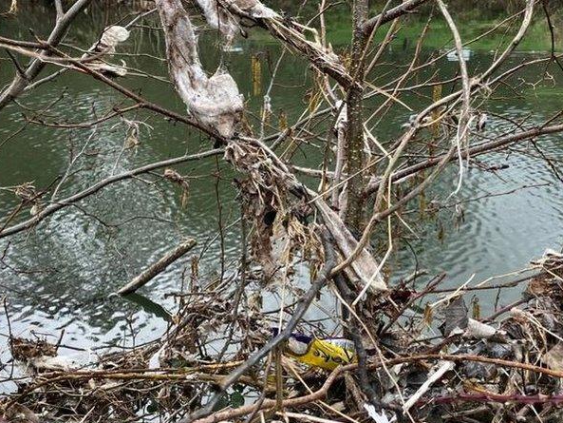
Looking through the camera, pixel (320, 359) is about 8 ft away.
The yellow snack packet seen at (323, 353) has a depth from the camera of 8 ft.
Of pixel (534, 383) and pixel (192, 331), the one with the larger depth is pixel (192, 331).
